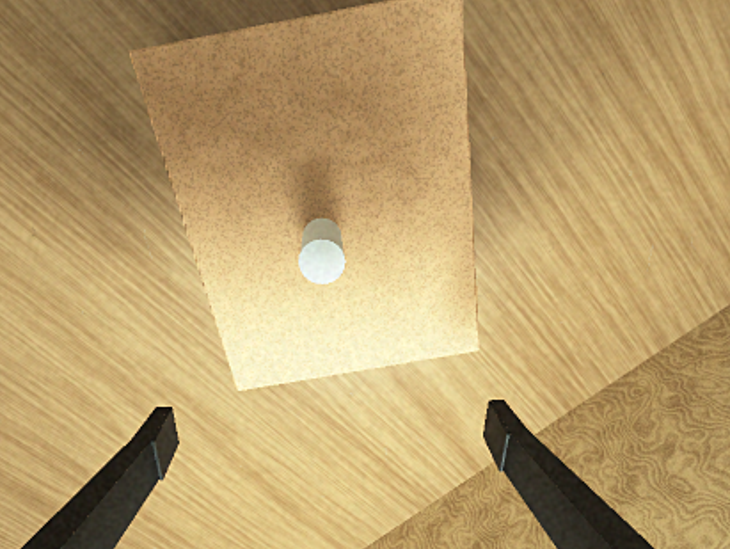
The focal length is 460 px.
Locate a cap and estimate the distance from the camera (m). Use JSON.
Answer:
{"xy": [322, 251], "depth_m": 0.147}

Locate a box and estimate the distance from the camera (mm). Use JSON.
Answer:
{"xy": [334, 155], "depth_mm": 169}

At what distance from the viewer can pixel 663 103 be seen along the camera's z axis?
9.68 inches

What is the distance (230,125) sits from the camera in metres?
0.162

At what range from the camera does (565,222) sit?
26.2 cm

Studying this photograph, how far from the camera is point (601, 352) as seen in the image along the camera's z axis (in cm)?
29.1

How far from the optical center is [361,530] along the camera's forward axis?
12.86 inches

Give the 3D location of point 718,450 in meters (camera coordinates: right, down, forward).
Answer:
(0.175, 0.088, 0.228)

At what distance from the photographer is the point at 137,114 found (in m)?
0.225

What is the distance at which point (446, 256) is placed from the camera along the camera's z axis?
0.606 feet

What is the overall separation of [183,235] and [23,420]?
16.7 centimetres

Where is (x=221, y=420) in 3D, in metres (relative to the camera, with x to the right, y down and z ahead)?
(-0.093, 0.095, 0.285)

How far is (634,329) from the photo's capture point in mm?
288
